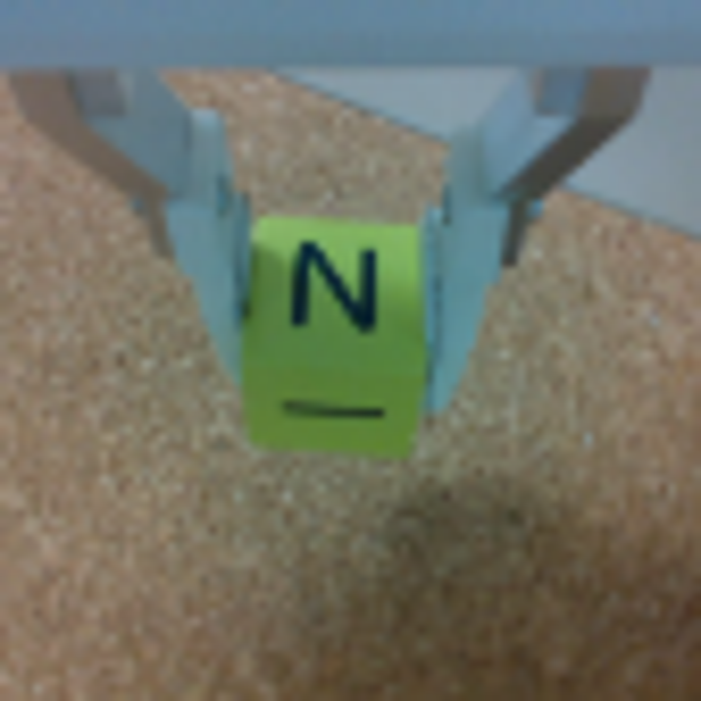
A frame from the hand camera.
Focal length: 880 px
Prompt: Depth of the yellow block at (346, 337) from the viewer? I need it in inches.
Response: 6.7 in

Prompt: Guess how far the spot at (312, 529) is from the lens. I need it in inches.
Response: 9.6 in

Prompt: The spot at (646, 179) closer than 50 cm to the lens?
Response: yes

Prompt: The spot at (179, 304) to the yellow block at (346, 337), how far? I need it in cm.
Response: 13.9 cm

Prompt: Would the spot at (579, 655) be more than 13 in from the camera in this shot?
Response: no

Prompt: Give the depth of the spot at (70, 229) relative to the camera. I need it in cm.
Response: 32.1 cm

